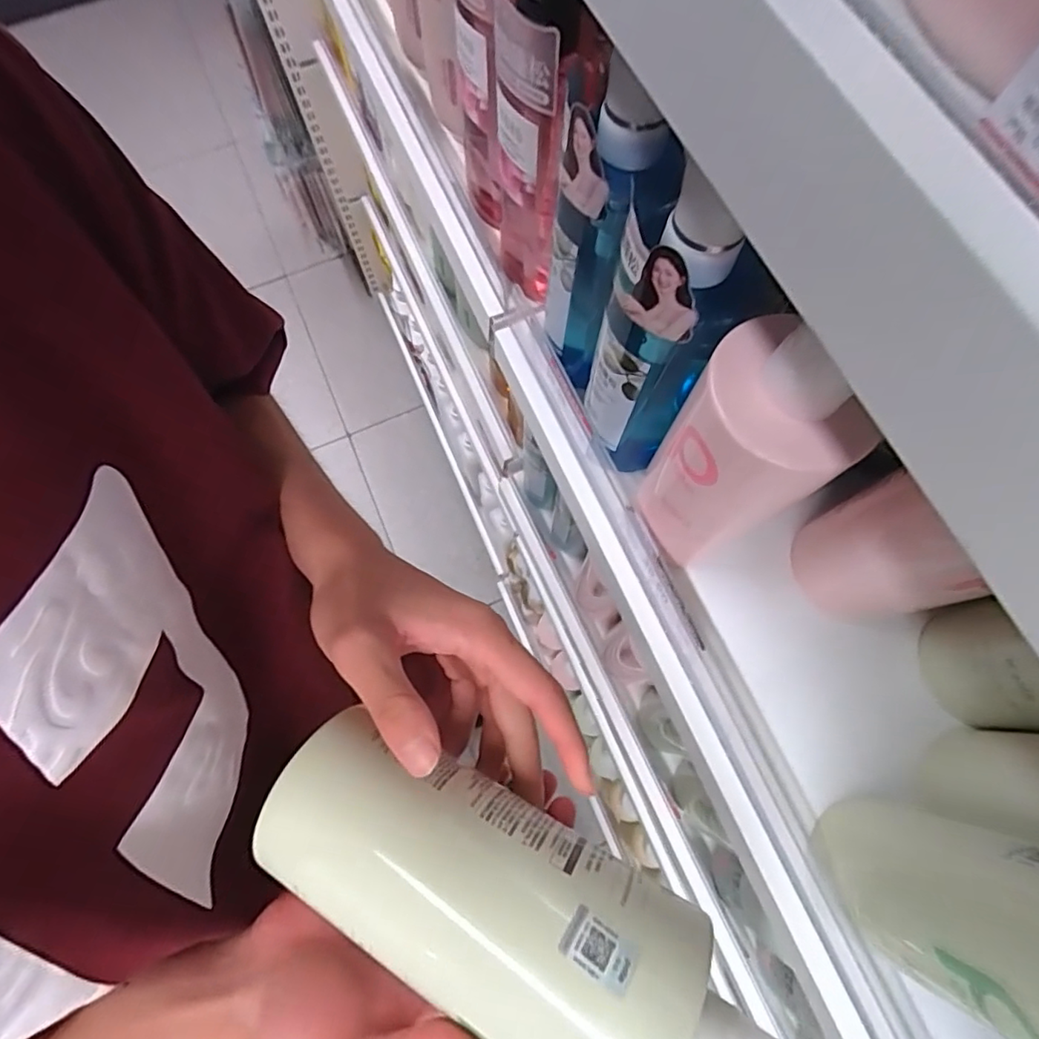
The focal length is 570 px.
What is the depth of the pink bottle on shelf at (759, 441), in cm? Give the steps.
Edges: (637, 507), (839, 370)
Physical size ≈ 13.2 cm
Size in pixels = √((839 − 637)² + (507 − 370)²) = 244 px
Distance from the camera = focal length × physical size ÷ size in pixels = 570 × 13.2 ÷ 244 = 30.8 cm
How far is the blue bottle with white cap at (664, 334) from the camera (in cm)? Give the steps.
Edges: (688, 156), (626, 472)
Physical size ≈ 18.3 cm
Size in pixels = √((688 − 626)² + (472 − 156)²) = 322 px
Distance from the camera = focal length × physical size ÷ size in pixels = 570 × 18.3 ÷ 322 = 32.4 cm
